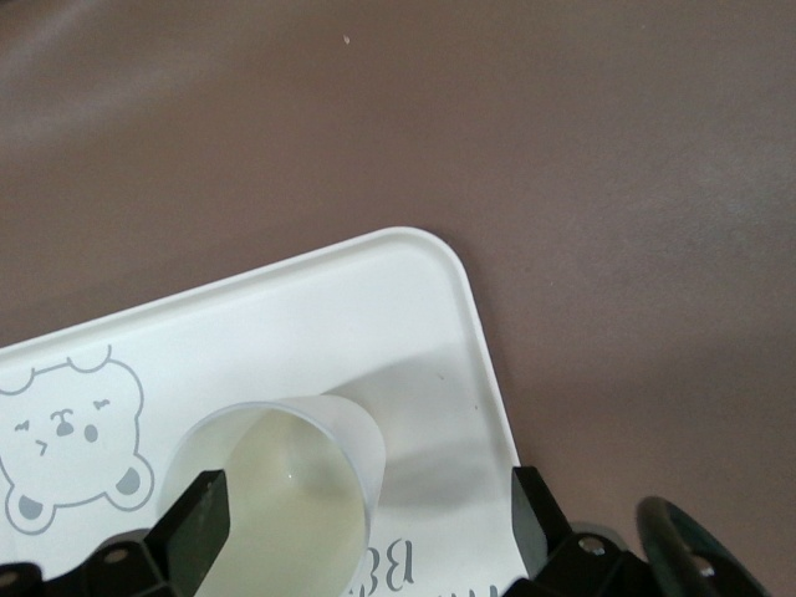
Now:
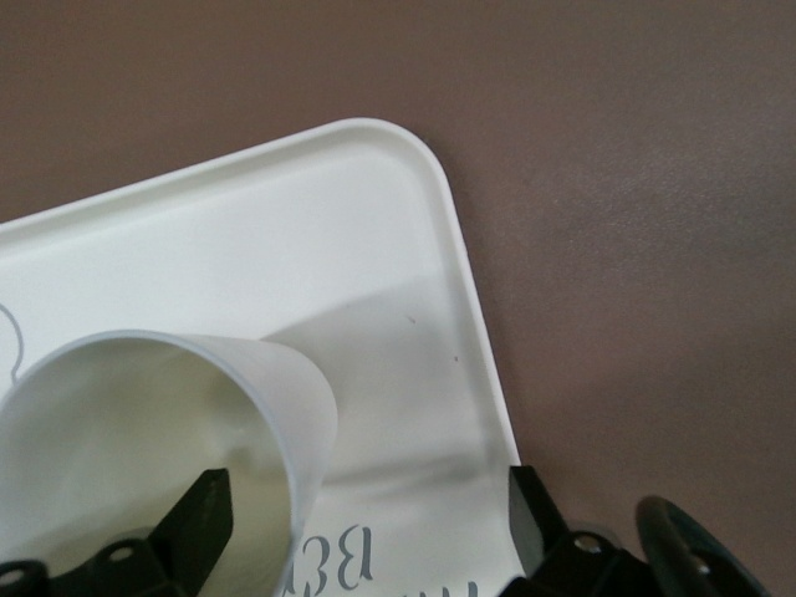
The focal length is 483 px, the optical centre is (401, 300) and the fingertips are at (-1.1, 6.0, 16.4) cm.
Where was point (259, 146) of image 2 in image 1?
[322, 248]
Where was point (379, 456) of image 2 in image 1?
[417, 484]
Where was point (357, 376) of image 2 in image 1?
[399, 421]
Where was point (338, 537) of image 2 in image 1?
[386, 549]
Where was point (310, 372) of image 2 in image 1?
[365, 419]
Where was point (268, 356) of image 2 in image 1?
[333, 408]
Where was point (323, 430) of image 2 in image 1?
[376, 465]
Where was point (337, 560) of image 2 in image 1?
[386, 567]
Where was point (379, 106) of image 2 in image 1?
[412, 214]
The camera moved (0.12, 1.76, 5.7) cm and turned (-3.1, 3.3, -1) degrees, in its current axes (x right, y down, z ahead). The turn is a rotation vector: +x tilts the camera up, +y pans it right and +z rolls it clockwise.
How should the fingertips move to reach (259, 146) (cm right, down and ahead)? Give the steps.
In image 1: (322, 248)
Lens distortion: small
Corrected for the turn = (322, 248) rotated by (3.1, -3.3, 1) degrees = (294, 219)
Disparity in y = 219 − 146 = 73 px
Pixels from centre = 219 − 300 = -81 px
Depth = (focal length × move down − pixels from centre × move ahead) / disparity = (483 × 1.76 − (-81) × 5.7) / 73 = (850.08 − (-461.7)) / 73 = 1311.78 / 73 = 18.0 cm
Right of the camera = (x − centre x) × depth / focal length = (259 − 401) × 18.0 / 483 = -5.3 cm
Down from the camera = (y − centre y) × depth / focal length = (146 − 300) × 18.0 / 483 = -5.7 cm
From the fingertips = (right, down, depth) − fingertips = (-5.3, -5.7, 18.0) − (-1.1, 6.0, 16.4) = (-4.2, -11.7, 1.6) cm
Between the fingers? no
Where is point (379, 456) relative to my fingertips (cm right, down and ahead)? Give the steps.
In image 1: (417, 484)
Lens distortion: small
Corrected for the turn = (417, 484) rotated by (3.1, -3.3, 1) degrees = (386, 455)
Disparity in x = 386 − 379 = 7 px, too small to triangulate
Depth ≈ 18.4 cm
Right of the camera = (x − centre x) × depth / focal length = (379 − 401) × 18.4 / 483 = -0.8 cm
Down from the camera = (y − centre y) × depth / focal length = (456 − 300) × 18.4 / 483 = 5.9 cm
From the fingertips = (right, down, depth) − fingertips = (-0.8, 5.9, 18.4) − (-1.1, 6.0, 16.4) = (0.3, -0.1, 2.0) cm
Between the fingers? no
